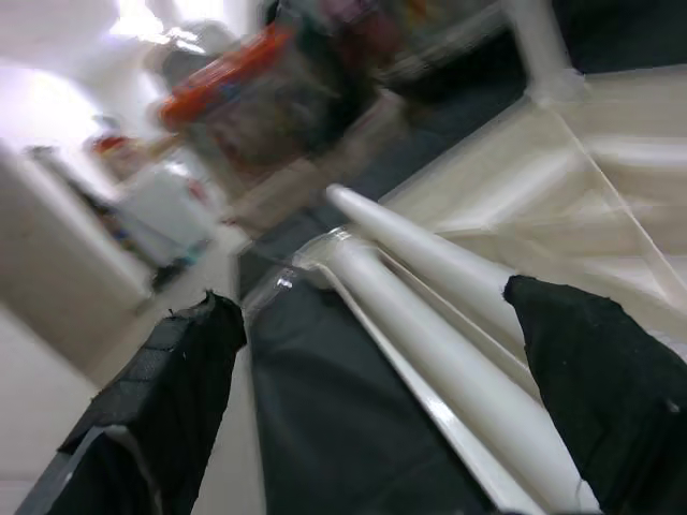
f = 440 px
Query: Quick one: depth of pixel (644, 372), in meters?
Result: 0.063 m.
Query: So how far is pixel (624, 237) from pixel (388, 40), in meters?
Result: 0.828 m.
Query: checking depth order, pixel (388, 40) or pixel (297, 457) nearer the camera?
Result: Pixel (297, 457).
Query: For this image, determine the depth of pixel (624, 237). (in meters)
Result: 0.265 m.
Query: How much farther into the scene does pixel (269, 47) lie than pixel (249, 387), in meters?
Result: 0.539 m.
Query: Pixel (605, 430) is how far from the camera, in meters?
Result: 0.070 m.
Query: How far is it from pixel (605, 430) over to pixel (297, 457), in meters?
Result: 0.266 m.
